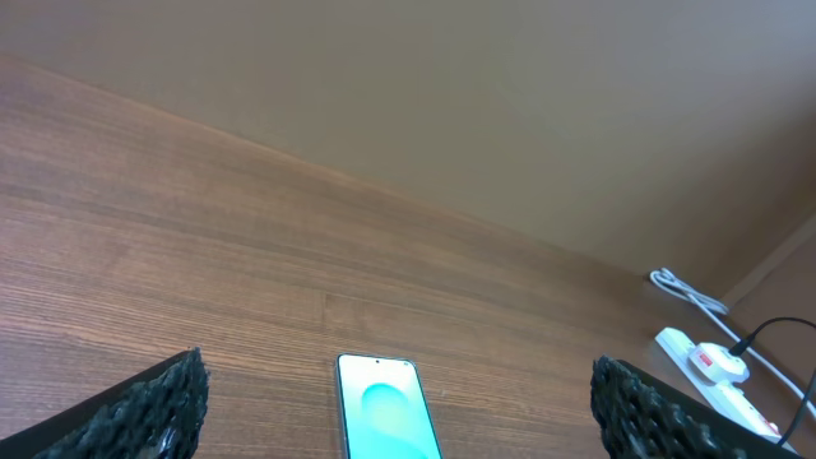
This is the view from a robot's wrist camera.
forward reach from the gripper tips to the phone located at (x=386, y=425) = 13.0 centimeters
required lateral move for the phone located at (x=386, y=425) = left
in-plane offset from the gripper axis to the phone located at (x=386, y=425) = 1.5 centimeters to the left, then 17.9 centimeters down
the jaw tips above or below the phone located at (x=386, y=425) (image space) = above
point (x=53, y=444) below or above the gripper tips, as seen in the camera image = below
